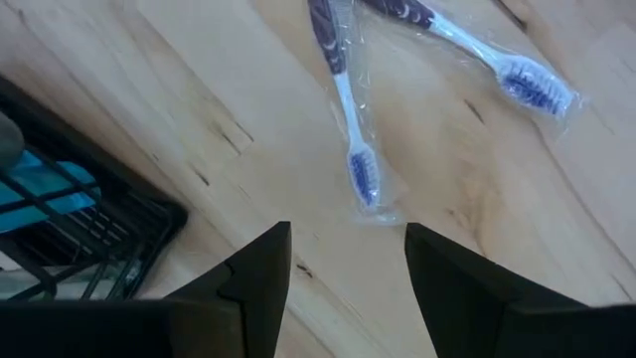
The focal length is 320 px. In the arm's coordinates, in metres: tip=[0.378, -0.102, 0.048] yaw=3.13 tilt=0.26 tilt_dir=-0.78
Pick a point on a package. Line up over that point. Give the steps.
Package: pixel (379, 192)
Spot straight below the gripper: (359, 198)
Offset right in the image: about 0.009 m
Offset up in the image: about 0.003 m
Image right, in the arm's axes = (cos(yaw), sin(yaw)) = (cos(3.13), sin(3.13)) = (-1.000, 0.012)
Image up, in the arm's axes = (-sin(yaw), cos(yaw)) = (-0.012, -1.000)
Move = offset right * image right + offset up * image up = 0.009 * (-1.000, 0.012) + 0.003 * (-0.012, -1.000) = (-0.009, -0.003) m
Target = tip + move = (0.378, -0.102) + (-0.009, -0.003) = (0.369, -0.105) m
Length of the move = sqrt((-0.009)^2 + (-0.003)^2) = 0.009 m
Lined up before the move (within 0.02 m)? 0.009 < 0.02, so yes
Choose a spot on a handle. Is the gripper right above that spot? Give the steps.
Handle: pixel (323, 21)
Spot straight below the gripper: (359, 198)
Offset right in the image: about -0.019 m
Offset up in the image: about 0.084 m
Image right, in the arm's axes = (cos(yaw), sin(yaw)) = (cos(3.13), sin(3.13)) = (-1.000, 0.012)
Image up, in the arm's axes = (-sin(yaw), cos(yaw)) = (-0.012, -1.000)
Move = offset right * image right + offset up * image up = -0.019 * (-1.000, 0.012) + 0.084 * (-0.012, -1.000) = (0.018, -0.084) m
Target = tip + move = (0.378, -0.102) + (0.018, -0.084) = (0.396, -0.186) m
Length of the move = sqrt(0.018^2 + (-0.084)^2) = 0.086 m
Lined up (within 0.02 m)? 0.086 >= 0.02, so no
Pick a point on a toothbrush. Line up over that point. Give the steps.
Toothbrush: pixel (361, 155)
Spot straight below the gripper: (359, 198)
Offset right in the image: about 0.000 m
Offset up in the image: about 0.021 m
Image right, in the arm's axes = (cos(yaw), sin(yaw)) = (cos(3.13), sin(3.13)) = (-1.000, 0.012)
Image up, in the arm's axes = (-sin(yaw), cos(yaw)) = (-0.012, -1.000)
Move = offset right * image right + offset up * image up = 0.000 * (-1.000, 0.012) + 0.021 * (-0.012, -1.000) = (0.000, -0.021) m
Target = tip + move = (0.378, -0.102) + (0.000, -0.021) = (0.378, -0.123) m
Length of the move = sqrt(0.000^2 + (-0.021)^2) = 0.021 m
Lined up before the move (within 0.02 m)? 0.021 >= 0.02, so no
